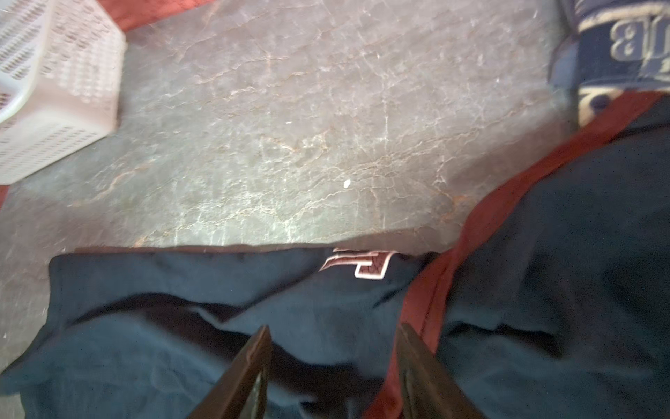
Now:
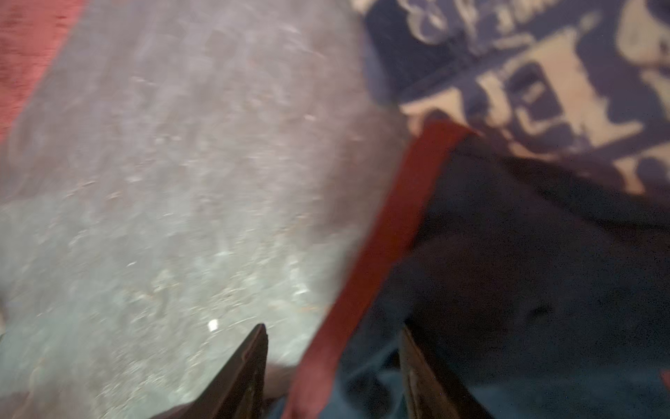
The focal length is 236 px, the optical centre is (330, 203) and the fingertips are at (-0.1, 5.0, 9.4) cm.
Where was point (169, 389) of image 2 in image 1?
[276, 219]
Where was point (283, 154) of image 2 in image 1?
[467, 94]
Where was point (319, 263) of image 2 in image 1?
[463, 166]
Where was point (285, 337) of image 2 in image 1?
[411, 207]
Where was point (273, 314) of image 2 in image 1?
[408, 189]
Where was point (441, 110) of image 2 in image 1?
[607, 96]
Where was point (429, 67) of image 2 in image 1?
[612, 72]
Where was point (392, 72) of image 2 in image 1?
[587, 67]
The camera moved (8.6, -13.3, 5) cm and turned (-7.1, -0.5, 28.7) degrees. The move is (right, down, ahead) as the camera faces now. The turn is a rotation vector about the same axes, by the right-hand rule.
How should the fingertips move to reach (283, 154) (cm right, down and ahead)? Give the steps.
Same point in image 1: (467, 94)
Lens distortion: small
With the camera's turn undone = (467, 94) rotated by (7.1, 0.5, -28.7) degrees = (398, -3)
Disparity in y = -3 - 154 = -157 px
Pixels from centre = -3 - 203 = -206 px
Depth = (focal length × move down - pixels from centre × move ahead) / disparity = (236 × (-13.3) - (-206) × 5) / (-157) = (-3138.8 - (-1030)) / (-157) = -2108.8 / (-157) = 13.4 cm
Right of the camera ≈ -2.7 cm
Down from the camera ≈ -2.6 cm
Offset = (right, down, depth) - fingertips = (-2.7, -2.6, 13.4) - (-0.1, 5.0, 9.4) = (-2.6, -7.6, 4.0) cm
Between the fingers? no
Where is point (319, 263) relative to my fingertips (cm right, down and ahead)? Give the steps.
Same point in image 1: (463, 166)
Lens distortion: small
With the camera's turn undone = (463, 166) rotated by (7.1, 0.5, -28.7) degrees = (428, 73)
Disparity in y = 73 - 263 = -190 px
Pixels from centre = 73 - 203 = -130 px
Depth = (focal length × move down - pixels from centre × move ahead) / disparity = (236 × (-13.3) - (-130) × 5) / (-190) = (-3138.8 - (-650)) / (-190) = -2488.8 / (-190) = 13.1 cm
Right of the camera ≈ -0.6 cm
Down from the camera ≈ 3.1 cm
Offset = (right, down, depth) - fingertips = (-0.6, 3.1, 13.1) - (-0.1, 5.0, 9.4) = (-0.5, -1.9, 3.7) cm
Between the fingers? no
